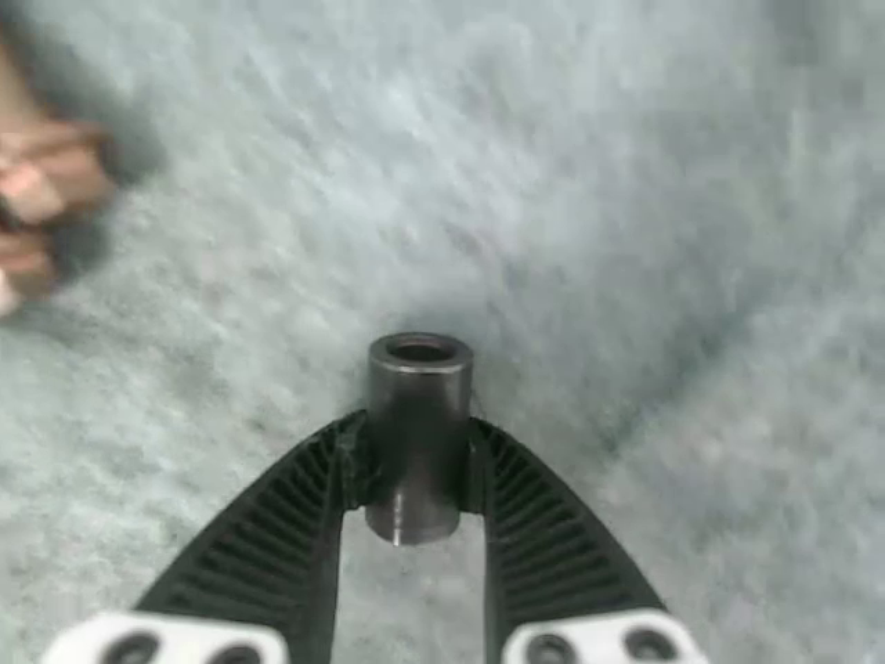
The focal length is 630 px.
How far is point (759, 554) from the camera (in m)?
0.151
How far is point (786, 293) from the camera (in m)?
0.139
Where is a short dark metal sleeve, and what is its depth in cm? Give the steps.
Pixel: (418, 417)
Edge pixels: (415, 544), (421, 333)
Apparent span = √((421 − 415)² + (544 − 333)²) = 211 px
Real span ≈ 3.9 cm
Distance = focal length × real span ÷ apparent span = 630 × 3.9 ÷ 211 = 11.6 cm
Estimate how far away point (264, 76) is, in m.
0.126
